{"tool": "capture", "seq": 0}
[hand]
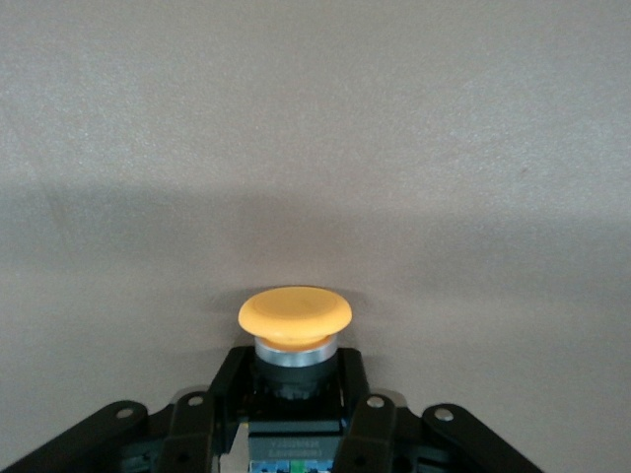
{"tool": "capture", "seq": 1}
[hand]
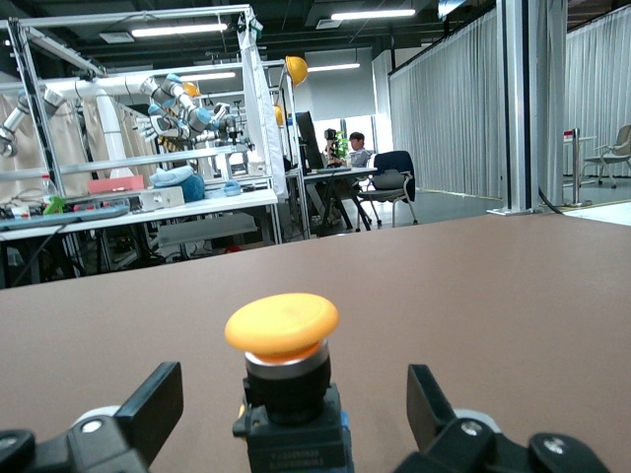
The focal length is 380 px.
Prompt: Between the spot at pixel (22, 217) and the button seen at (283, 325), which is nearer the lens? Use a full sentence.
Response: Of the button seen at (283, 325) and the spot at pixel (22, 217), the one in front from the camera's view is the button seen at (283, 325).

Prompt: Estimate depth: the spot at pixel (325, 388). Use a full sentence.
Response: The estimated depth of the spot at pixel (325, 388) from the camera is 11.9 centimetres.

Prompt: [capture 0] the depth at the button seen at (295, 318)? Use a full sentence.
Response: From where the picture was taken, the button seen at (295, 318) is about 12.3 centimetres away.

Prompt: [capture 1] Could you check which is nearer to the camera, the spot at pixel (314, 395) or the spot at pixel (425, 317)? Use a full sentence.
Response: Of the spot at pixel (314, 395) and the spot at pixel (425, 317), the shallower in depth is the spot at pixel (314, 395).

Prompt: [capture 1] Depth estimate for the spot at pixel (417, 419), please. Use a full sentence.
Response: In camera coordinates, the spot at pixel (417, 419) has a depth of 13.5 centimetres.

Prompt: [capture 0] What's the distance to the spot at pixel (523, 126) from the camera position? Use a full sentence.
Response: The camera's distance to the spot at pixel (523, 126) comes out to 13.7 centimetres.

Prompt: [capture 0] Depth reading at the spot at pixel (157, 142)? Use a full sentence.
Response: The camera sees the spot at pixel (157, 142) at a depth of 14.0 centimetres.

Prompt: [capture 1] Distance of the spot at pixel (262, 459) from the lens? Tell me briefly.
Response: The spot at pixel (262, 459) sits 11.8 centimetres from the camera.

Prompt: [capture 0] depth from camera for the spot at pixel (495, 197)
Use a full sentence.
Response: The spot at pixel (495, 197) has a depth from the camera of 14.1 centimetres.

